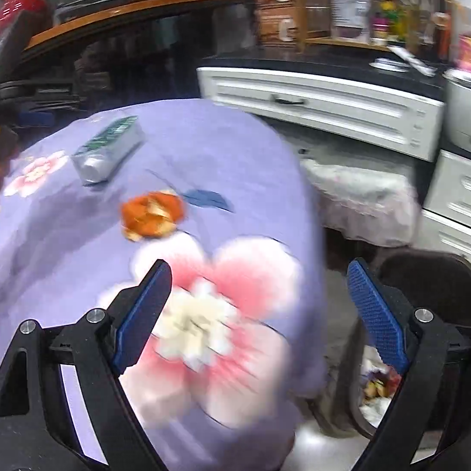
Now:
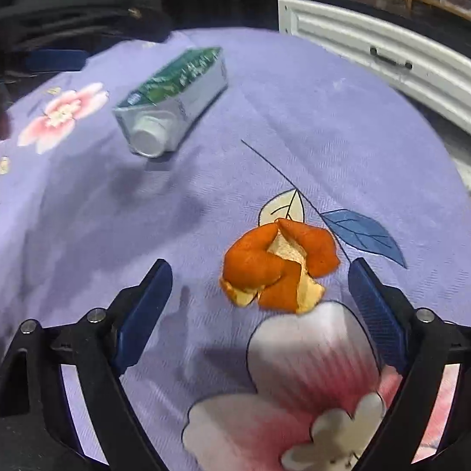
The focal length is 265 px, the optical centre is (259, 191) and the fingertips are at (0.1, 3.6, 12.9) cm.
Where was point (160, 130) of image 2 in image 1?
[98, 165]
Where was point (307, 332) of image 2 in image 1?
[164, 247]
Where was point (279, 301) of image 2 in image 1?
[150, 233]
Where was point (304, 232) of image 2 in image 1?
[164, 198]
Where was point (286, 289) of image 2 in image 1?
[154, 226]
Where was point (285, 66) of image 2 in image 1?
[182, 122]
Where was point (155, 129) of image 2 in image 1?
[95, 164]
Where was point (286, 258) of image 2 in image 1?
[156, 214]
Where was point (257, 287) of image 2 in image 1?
[139, 226]
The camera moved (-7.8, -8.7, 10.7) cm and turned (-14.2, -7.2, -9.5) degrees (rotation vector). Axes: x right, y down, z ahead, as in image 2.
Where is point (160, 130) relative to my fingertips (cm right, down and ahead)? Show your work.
Match in image 1: (98, 165)
Lens distortion: too large to triangulate
Depth ≈ 17.4 cm
Right of the camera ≈ -6.9 cm
Down from the camera ≈ -4.3 cm
Offset = (right, down, depth) − fingertips = (-6.9, -4.3, 17.4) − (0.1, 3.6, 12.9) = (-7.0, -7.9, 4.5) cm
If I closed now, would that point be between the fingertips? no
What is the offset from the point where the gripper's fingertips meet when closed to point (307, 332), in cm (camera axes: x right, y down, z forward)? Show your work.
Match in image 1: (164, 247)
Lens distortion: noticeable, but triangulation still works here
Without the rotation = (164, 247) rotated by (14.2, 7.2, 9.5) degrees = (199, 167)
Disparity in y = 167 − 332 = -165 px
Pixels from centre = 167 − 191 = -24 px
Depth = (focal length × move down − pixels from centre × move ahead) ÷ disparity = (265 × (-8.7) − (-24) × 10.7) ÷ (-165) = (-2305.5 − (-256.8)) ÷ (-165) = -2048.7 ÷ (-165) = 12.4 cm
Right of the camera ≈ 2.6 cm
Down from the camera ≈ 7.4 cm
Offset = (right, down, depth) − fingertips = (2.6, 7.4, 12.4) − (0.1, 3.6, 12.9) = (2.5, 3.8, -0.5) cm
If I closed now, would that point be between the fingertips? no
